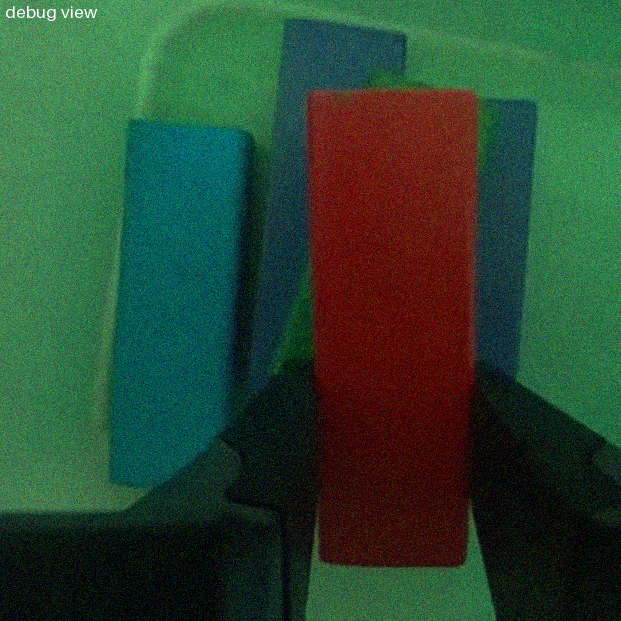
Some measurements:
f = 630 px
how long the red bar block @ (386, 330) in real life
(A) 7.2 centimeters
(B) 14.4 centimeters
A
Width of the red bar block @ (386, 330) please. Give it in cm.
2.3 centimeters.
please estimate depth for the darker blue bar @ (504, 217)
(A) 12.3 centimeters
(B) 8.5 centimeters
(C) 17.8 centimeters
A
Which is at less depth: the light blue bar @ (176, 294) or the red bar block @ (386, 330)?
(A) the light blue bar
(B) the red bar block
B
